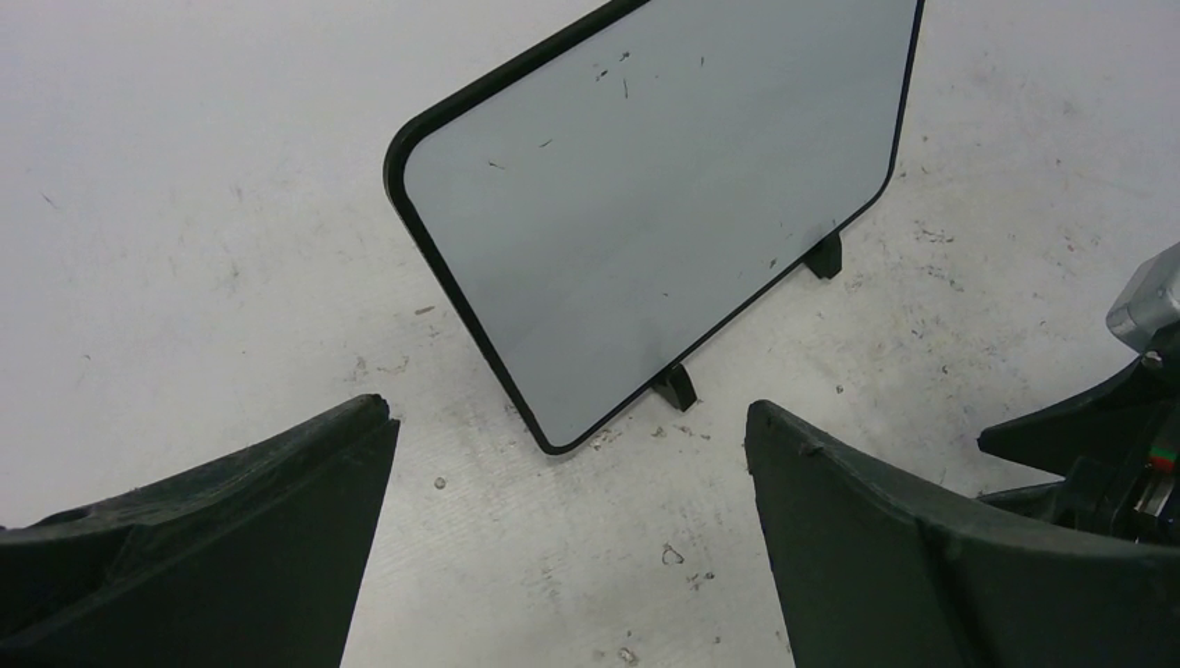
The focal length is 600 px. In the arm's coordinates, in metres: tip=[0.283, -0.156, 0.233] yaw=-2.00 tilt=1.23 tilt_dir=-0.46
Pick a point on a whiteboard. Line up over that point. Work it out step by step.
Whiteboard: pixel (621, 184)
Going straight down, the gripper lands at: (546, 494)
Error right in the image ≈ 0.024 m
Error up in the image ≈ 0.116 m
Image right, in the arm's axes = (cos(yaw), sin(yaw)) = (cos(-2.00), sin(-2.00)) = (-0.416, -0.909)
Image up, in the arm's axes = (-sin(yaw), cos(yaw)) = (0.909, -0.416)
Move = error right × image right + error up × image up = 0.024 × (-0.416, -0.909) + 0.116 × (0.909, -0.416) = (0.095, -0.070) m
New position = tip + move = (0.283, -0.156) + (0.095, -0.070) = (0.378, -0.226) m
Distance to move = √(0.095² + (-0.070)²) = 0.118 m
Lined up already (within 0.02 m)? 0.118 ≥ 0.02, so no
